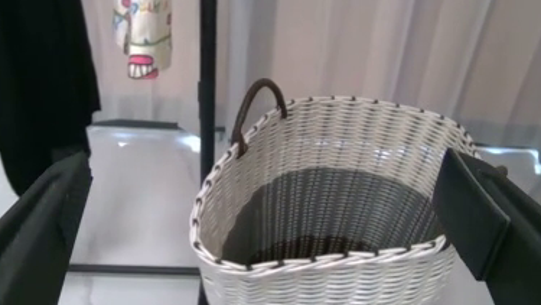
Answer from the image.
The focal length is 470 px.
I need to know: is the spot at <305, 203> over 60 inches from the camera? No
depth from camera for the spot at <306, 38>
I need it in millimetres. I'd estimate 1453 millimetres.
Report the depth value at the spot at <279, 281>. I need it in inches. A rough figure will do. It's about 19 inches away.
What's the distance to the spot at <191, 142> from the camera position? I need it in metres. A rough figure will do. It's roughly 1.55 metres from the lens.
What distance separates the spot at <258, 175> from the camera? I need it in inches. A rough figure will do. 30 inches, roughly.
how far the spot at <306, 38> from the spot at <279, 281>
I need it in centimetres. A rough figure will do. About 108 centimetres apart.
